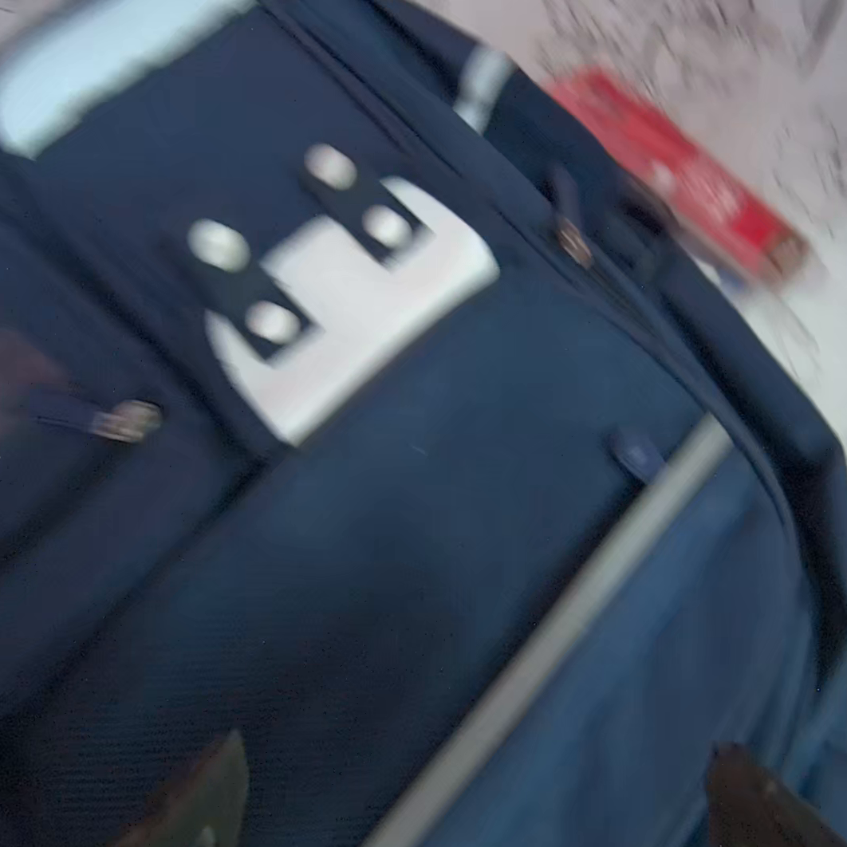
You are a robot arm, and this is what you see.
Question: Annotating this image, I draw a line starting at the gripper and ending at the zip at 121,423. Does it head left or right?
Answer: left

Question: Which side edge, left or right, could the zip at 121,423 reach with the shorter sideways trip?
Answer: left

